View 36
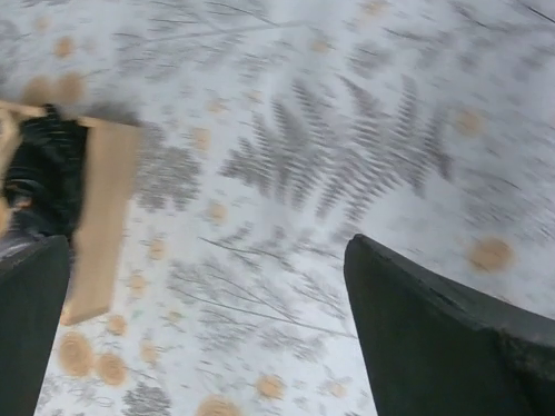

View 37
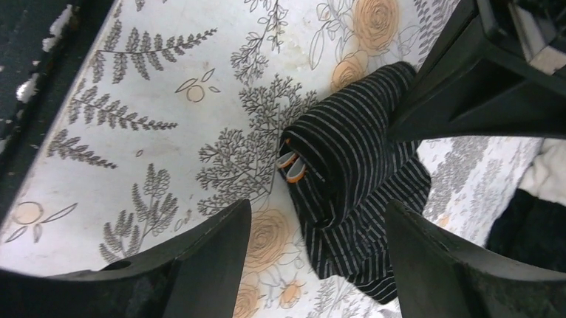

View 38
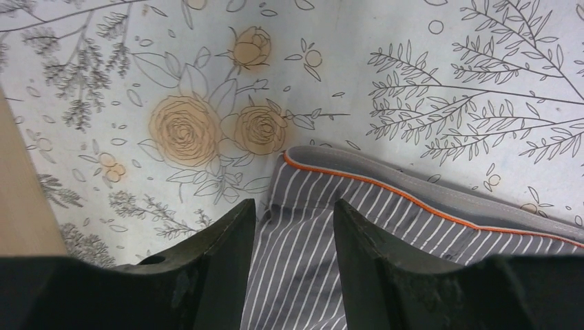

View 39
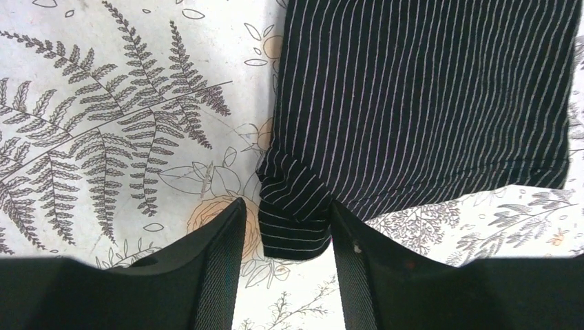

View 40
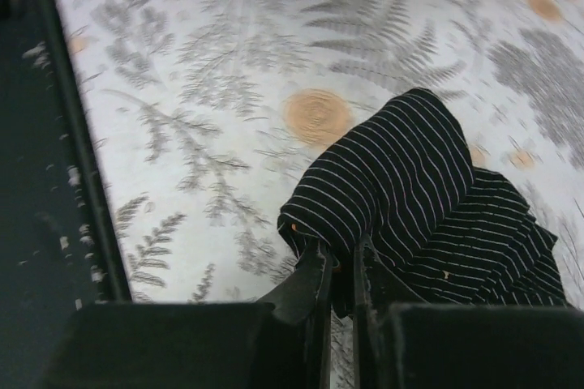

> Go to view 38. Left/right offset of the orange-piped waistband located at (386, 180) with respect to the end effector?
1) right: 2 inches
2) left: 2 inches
1)
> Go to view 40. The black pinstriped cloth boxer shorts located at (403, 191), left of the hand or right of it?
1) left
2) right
2)
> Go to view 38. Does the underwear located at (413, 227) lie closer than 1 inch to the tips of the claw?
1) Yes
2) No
2)
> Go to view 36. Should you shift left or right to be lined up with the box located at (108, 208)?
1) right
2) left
2)
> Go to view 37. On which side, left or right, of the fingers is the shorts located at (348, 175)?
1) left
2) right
2)
